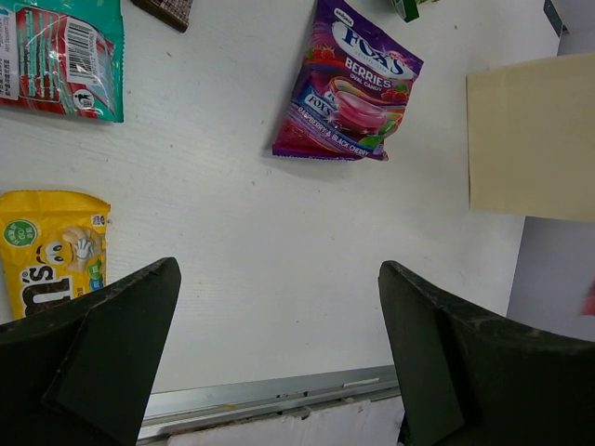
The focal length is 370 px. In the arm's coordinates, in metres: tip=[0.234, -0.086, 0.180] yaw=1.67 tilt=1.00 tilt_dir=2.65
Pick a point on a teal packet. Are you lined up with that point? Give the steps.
Teal packet: at (60, 58)
Spot straight below the gripper: (142, 230)
Offset right in the image ≈ -0.051 m
Offset up in the image ≈ 0.108 m
Image right, in the arm's axes = (cos(yaw), sin(yaw)) = (cos(1.67), sin(1.67)) = (-0.099, 0.995)
Image up, in the arm's axes = (-sin(yaw), cos(yaw)) = (-0.995, -0.099)
Move = offset right * image right + offset up * image up = -0.051 * (-0.099, 0.995) + 0.108 * (-0.995, -0.099) = (-0.102, -0.061) m
Target = tip + move = (0.234, -0.086) + (-0.102, -0.061) = (0.132, -0.147) m
Distance to move = sqrt((-0.102)^2 + (-0.061)^2) = 0.119 m
Lined up (within 0.02 m)? 0.119 >= 0.02, so no
